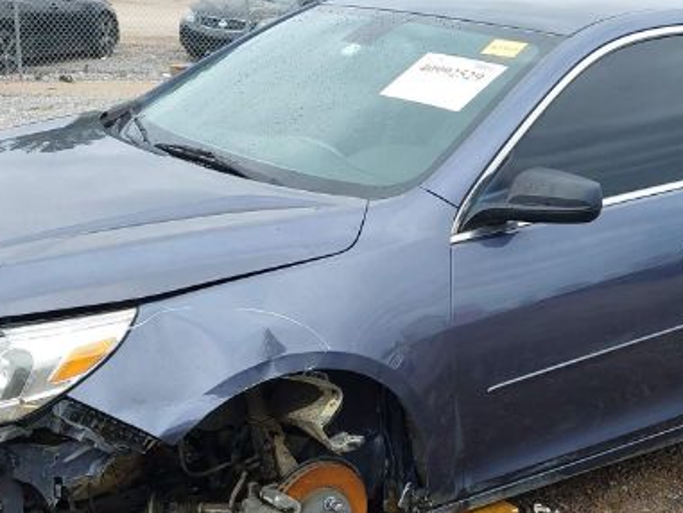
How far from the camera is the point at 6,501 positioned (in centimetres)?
279

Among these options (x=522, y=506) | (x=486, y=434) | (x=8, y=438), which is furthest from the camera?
(x=522, y=506)

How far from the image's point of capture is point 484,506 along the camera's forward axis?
356cm

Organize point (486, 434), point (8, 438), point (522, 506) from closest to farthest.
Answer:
point (8, 438) < point (486, 434) < point (522, 506)

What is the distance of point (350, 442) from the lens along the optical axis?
3234mm

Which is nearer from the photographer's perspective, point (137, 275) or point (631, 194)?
point (137, 275)

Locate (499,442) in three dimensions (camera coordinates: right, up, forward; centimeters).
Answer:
(46, -54, 344)

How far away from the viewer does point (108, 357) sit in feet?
9.08

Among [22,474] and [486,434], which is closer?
[22,474]

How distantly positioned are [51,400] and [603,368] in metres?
1.69

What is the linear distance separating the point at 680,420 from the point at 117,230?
6.54 ft

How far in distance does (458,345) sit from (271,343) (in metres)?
0.59

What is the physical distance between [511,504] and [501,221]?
98 centimetres

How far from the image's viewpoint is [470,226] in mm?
3281

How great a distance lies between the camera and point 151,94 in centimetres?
446

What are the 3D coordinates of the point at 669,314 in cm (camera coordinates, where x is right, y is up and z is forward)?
(101, -18, 371)

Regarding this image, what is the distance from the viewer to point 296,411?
311 centimetres

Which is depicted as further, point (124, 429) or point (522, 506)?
point (522, 506)

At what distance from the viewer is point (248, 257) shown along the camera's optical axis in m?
2.99

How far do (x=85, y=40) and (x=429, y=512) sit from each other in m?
14.1

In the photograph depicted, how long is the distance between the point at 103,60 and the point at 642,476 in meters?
14.0

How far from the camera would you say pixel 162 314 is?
2849mm

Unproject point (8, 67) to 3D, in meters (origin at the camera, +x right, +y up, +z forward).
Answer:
(-4.10, 2.30, 15.13)
